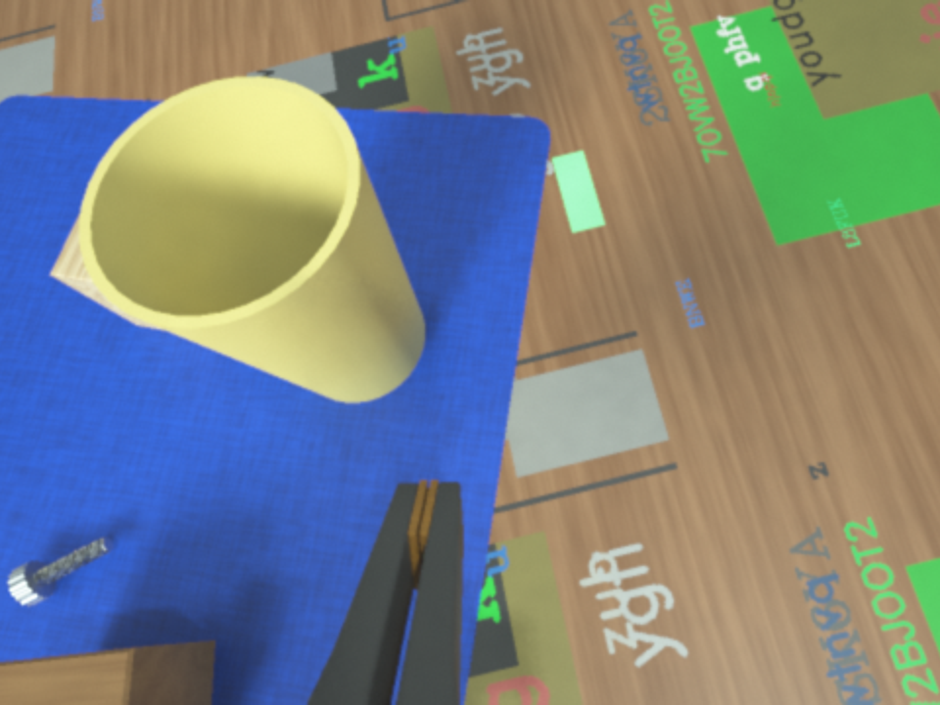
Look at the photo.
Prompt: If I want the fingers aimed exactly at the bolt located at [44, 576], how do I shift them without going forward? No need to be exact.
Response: Left by 15 cm, down by 7 cm

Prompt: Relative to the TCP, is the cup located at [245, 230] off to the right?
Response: No

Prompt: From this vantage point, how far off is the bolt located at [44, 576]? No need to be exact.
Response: 24 cm

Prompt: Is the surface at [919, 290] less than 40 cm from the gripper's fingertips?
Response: Yes

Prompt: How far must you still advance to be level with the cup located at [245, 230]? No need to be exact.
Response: 9 cm

